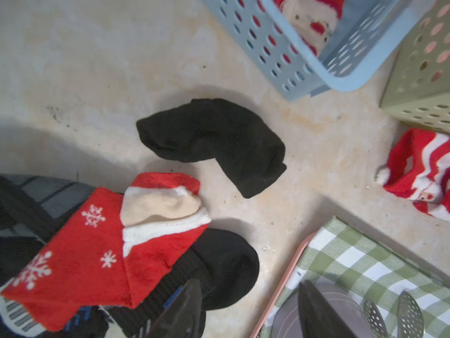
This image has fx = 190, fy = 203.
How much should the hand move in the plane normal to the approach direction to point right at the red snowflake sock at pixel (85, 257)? 11.6 cm left, 2.2 cm down
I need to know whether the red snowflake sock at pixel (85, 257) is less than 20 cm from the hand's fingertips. yes
